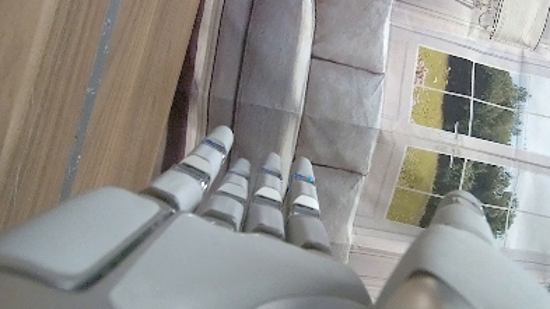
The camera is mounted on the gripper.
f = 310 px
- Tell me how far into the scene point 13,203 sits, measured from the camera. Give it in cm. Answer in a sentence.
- The camera is 27.0 cm from point 13,203.
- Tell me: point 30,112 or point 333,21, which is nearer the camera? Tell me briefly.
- Going with point 30,112.
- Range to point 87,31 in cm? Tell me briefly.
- Approximately 29.7 cm.
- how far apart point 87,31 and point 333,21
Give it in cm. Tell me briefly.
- Just about 40.7 cm.
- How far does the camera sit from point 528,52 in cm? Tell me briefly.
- About 58.1 cm from the camera.
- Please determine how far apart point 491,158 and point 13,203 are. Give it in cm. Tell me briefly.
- Somewhere around 68.8 cm.
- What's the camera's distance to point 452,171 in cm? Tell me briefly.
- Roughly 55.2 cm from the viewpoint.
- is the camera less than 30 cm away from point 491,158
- no
